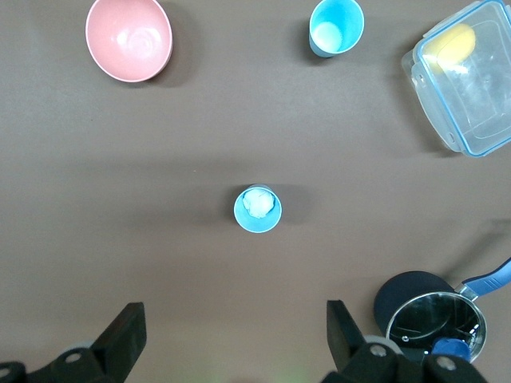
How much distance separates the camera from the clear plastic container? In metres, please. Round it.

0.47 m

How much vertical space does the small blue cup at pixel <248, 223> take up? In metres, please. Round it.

0.05 m

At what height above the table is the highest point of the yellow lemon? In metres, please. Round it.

0.06 m

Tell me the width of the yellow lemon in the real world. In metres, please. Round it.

0.08 m

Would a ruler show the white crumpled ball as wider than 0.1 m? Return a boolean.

False

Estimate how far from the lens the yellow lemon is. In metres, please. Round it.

0.46 m

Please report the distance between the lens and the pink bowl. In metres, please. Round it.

0.52 m

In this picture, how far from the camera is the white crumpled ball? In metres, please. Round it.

0.57 m

